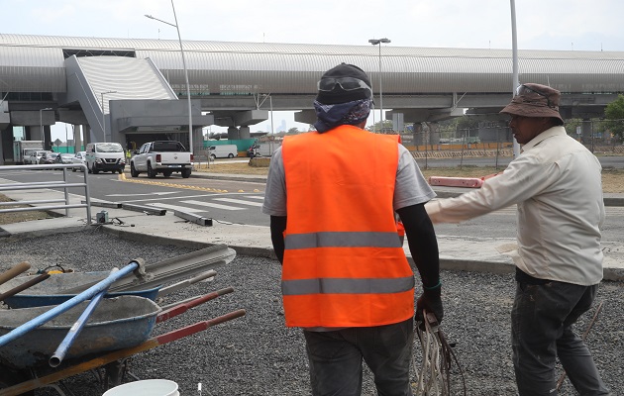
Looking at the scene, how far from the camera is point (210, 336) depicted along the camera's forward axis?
6.23 metres

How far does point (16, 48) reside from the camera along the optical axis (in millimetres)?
74312

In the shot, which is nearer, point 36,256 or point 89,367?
point 89,367

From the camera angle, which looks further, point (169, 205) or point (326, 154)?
point (169, 205)

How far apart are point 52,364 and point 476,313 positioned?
406cm

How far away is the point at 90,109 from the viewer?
69.9 metres

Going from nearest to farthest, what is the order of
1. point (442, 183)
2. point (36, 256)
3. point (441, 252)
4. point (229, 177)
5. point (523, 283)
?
1. point (523, 283)
2. point (442, 183)
3. point (441, 252)
4. point (36, 256)
5. point (229, 177)

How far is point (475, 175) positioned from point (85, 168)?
1843cm

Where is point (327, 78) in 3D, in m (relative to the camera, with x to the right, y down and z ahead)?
(0.06, -0.49, 3.17)

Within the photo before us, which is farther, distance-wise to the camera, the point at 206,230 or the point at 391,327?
the point at 206,230

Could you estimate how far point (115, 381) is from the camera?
4.66 meters

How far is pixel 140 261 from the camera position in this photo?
15.3 feet

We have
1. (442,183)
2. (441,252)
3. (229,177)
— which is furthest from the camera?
(229,177)

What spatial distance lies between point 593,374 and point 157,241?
883 centimetres

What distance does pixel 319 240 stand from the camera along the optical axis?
3.07 metres

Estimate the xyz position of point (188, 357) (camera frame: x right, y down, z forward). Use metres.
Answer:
(-0.91, 1.18, 5.68)

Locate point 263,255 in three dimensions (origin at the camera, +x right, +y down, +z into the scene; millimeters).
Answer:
(-626, 755, 10031)

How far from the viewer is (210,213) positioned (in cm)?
1780

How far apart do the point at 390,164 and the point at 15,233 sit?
1135 centimetres

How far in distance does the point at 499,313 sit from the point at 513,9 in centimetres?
2430

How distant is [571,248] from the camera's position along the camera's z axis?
368 cm

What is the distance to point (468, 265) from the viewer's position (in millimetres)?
8406

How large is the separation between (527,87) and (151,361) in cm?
334
